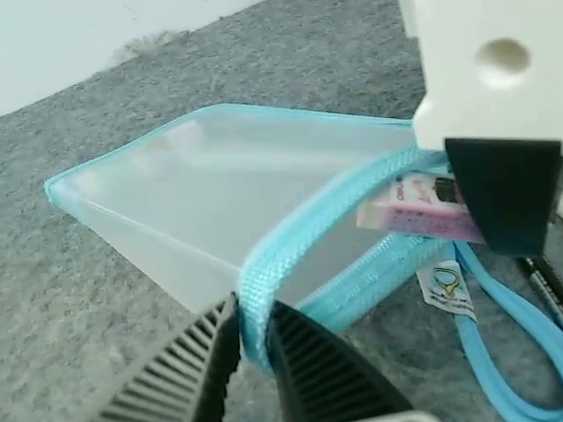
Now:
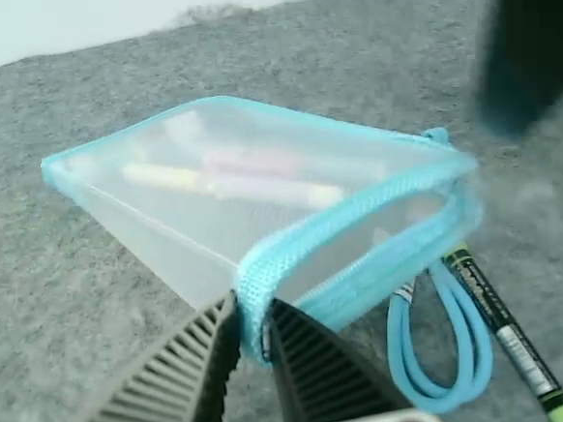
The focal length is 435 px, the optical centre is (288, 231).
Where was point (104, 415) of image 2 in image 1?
on the gripper
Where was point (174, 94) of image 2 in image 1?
[125, 129]
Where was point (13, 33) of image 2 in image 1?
out of view
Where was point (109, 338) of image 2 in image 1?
[92, 382]
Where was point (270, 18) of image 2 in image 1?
[207, 36]
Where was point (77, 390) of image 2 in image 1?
out of view
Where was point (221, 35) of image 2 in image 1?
[162, 62]
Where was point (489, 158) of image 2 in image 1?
hidden
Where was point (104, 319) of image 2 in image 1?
[85, 365]
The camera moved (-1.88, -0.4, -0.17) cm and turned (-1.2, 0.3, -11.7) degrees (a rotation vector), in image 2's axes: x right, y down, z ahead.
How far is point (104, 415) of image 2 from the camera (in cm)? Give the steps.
Match in image 1: it moves with the camera, so can't triangulate
Estimated depth: about 7.8 cm
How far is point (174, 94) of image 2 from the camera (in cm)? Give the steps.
Match in image 1: (125, 129)
Lens distortion: small
With the camera's turn undone = (125, 129) rotated by (1.2, -0.3, 11.7) degrees = (147, 88)
Shift in x = 147 - 174 = -27 px
Pixels from centre = 147 - 288 = -141 px
Depth = (focal length * move right - pixels from centre * move ahead) / shift = (435 * (-1.88) - (-141) * (-0.17)) / (-27) = (-817.8 - 23.97) / (-27) = -841.77 / (-27) = 31.2 cm
